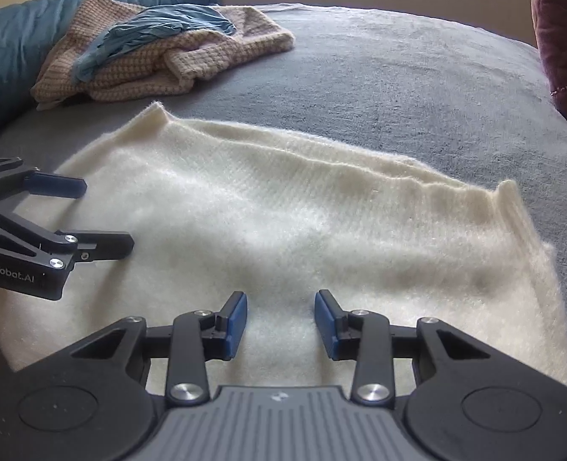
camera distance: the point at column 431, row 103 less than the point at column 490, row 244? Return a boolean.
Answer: False
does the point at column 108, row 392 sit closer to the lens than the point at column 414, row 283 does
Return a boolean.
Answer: True
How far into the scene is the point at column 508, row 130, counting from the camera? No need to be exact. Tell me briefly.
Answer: 11 inches from the camera.
